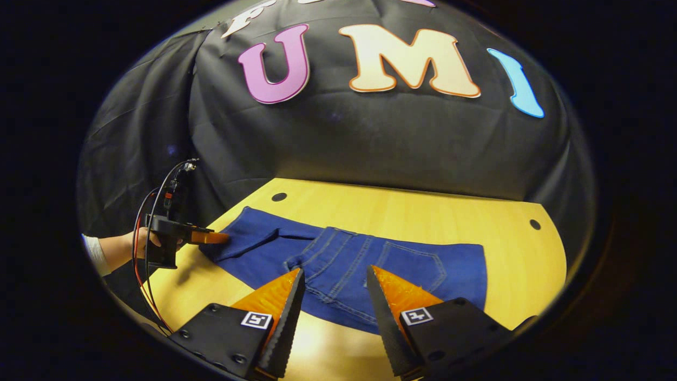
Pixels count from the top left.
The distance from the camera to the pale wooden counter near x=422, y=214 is 42.7 cm.
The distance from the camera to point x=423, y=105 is 36.0 cm.
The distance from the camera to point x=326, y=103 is 44.4 cm.
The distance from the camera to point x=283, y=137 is 55.9 cm.
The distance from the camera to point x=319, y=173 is 60.8 cm.
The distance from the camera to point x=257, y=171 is 69.0 cm.
